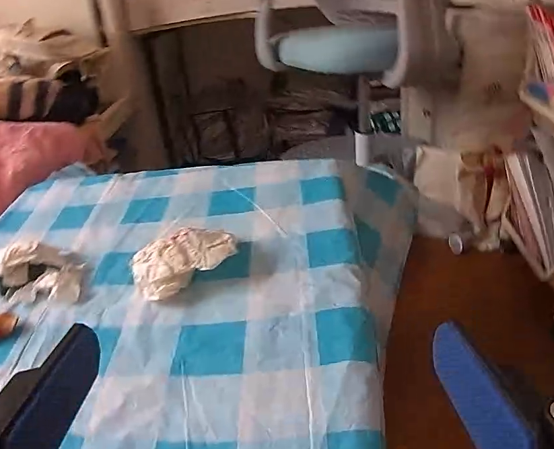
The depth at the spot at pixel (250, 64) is 65.2 inches.
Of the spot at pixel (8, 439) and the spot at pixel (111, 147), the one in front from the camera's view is the spot at pixel (8, 439).
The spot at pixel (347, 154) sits 44.9 inches from the camera.
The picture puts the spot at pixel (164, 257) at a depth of 13.6 inches.
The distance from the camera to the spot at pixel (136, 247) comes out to 16.7 inches.
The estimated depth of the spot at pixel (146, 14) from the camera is 42.5 inches.
